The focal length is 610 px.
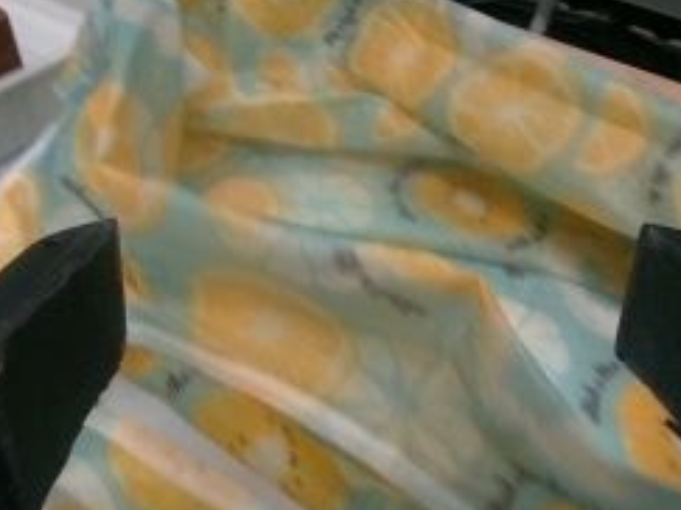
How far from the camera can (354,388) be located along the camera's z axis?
16.4cm

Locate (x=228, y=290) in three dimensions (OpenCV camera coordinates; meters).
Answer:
(-0.031, 0.009, 0.165)

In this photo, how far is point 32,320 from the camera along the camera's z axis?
6.7 centimetres

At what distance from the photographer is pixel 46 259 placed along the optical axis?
79 mm

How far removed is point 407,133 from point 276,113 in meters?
0.056

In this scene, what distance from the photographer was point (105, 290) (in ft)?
0.279

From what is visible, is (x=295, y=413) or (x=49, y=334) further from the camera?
(x=295, y=413)

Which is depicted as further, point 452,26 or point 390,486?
point 452,26

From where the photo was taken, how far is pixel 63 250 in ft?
0.268

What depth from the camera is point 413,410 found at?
0.161 metres

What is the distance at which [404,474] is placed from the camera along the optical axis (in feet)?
0.513

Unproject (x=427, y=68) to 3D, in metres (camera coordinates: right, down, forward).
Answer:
(0.035, -0.075, 0.245)

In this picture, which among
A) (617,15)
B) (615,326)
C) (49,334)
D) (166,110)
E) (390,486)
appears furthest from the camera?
(617,15)

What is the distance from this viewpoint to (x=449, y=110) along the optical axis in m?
0.238

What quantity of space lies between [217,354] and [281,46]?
6.16 inches

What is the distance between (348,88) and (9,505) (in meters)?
0.229

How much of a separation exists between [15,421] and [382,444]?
11.0 centimetres
